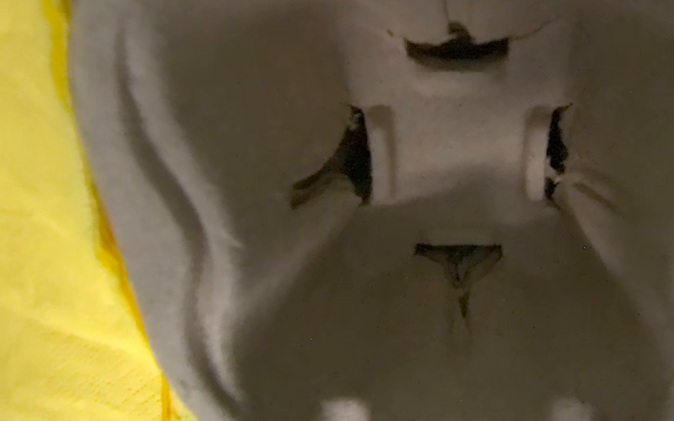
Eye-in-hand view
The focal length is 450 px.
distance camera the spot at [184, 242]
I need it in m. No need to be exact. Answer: 0.08 metres
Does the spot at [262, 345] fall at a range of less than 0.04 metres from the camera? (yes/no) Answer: No
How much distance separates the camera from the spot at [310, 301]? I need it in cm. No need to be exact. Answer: 10 centimetres
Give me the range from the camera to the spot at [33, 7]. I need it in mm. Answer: 95 millimetres
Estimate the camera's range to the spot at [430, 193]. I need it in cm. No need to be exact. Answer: 12 centimetres
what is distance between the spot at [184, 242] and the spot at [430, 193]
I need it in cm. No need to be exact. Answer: 6 centimetres
